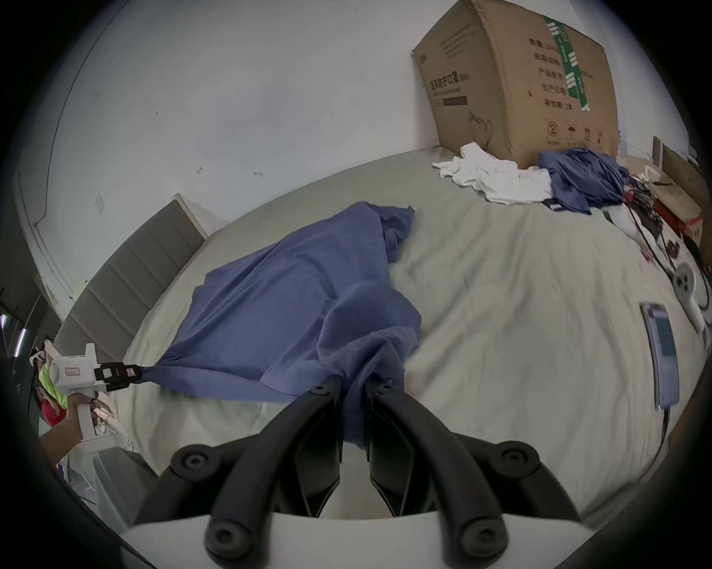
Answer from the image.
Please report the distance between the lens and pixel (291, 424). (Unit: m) 0.061 meters
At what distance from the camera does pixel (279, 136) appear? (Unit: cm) 82.1 centimeters
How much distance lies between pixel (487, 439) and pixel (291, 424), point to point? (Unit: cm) 17.4 centimeters
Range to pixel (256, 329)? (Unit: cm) 31.1 centimeters
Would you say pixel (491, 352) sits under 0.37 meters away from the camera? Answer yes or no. yes
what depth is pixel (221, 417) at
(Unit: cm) 21.7 centimeters
